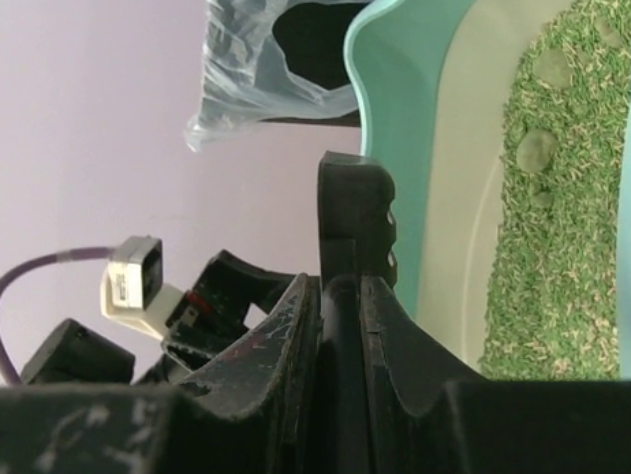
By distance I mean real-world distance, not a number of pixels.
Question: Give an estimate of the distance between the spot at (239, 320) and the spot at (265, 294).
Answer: 34 millimeters

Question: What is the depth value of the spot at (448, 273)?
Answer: 432 millimeters

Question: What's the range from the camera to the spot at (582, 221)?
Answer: 350 millimeters

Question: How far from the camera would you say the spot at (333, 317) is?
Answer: 129 millimeters

